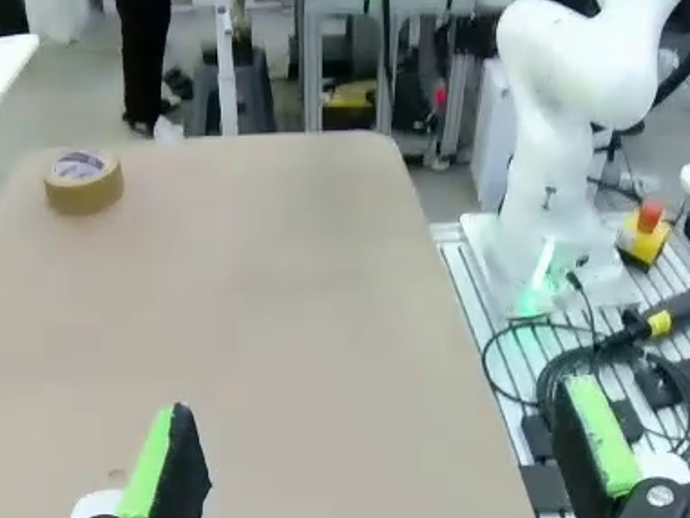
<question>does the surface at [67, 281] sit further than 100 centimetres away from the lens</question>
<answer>no</answer>
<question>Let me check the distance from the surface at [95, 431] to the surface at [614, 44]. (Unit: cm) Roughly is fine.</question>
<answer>70</answer>
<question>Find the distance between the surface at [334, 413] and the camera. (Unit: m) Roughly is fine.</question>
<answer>0.61</answer>
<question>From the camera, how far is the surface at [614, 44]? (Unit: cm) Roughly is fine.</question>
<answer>69</answer>
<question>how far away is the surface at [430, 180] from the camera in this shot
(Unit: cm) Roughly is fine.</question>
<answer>256</answer>
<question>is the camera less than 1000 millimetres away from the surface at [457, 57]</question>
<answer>no</answer>
